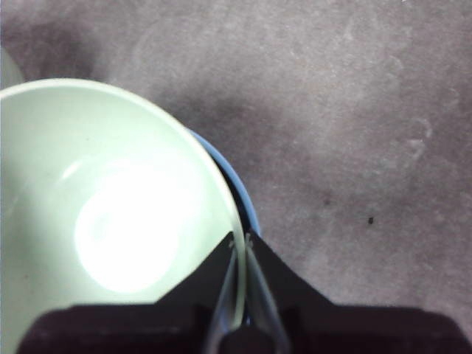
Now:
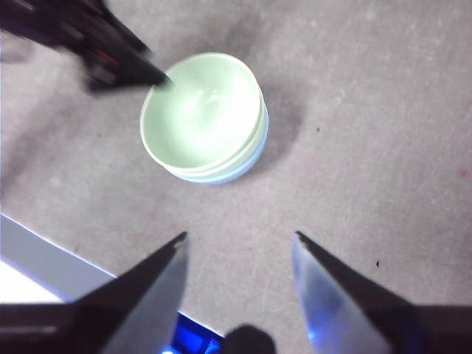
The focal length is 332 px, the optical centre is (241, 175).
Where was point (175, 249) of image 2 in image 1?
on the gripper
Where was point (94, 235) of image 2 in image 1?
out of view
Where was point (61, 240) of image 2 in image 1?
out of view
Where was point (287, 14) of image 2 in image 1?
out of view
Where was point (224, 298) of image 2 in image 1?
out of view
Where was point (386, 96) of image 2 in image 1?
out of view
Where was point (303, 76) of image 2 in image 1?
[332, 80]
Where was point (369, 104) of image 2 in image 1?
out of view
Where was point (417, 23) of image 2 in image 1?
out of view
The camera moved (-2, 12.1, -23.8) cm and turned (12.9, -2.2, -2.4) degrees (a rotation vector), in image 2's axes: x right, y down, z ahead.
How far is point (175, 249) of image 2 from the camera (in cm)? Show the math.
In image 1: it moves with the camera, so can't triangulate
Depth: about 11.0 cm
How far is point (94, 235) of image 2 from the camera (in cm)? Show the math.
In image 1: out of view, so can't triangulate
Depth: about 41.1 cm
